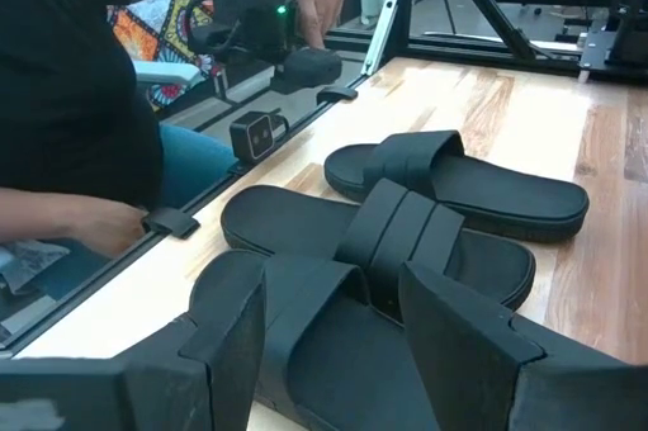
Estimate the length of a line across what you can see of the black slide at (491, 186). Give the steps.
Physical size ≈ 23.6 cm
Edges: (337, 149), (586, 209)
Size in the image = √((586 - 337)² + (209 - 149)²) = 256 px
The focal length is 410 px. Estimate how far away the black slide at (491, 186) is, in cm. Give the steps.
Distance = focal length · physical size / size in the image = 410 · 23.6 / 256 = 37.8 cm
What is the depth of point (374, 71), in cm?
73.0
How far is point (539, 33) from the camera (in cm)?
86.9
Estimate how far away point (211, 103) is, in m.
2.93
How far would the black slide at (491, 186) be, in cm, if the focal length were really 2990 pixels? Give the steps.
Distance = focal length · physical size / size in the image = 2990 · 23.6 / 256 = 275.6 cm
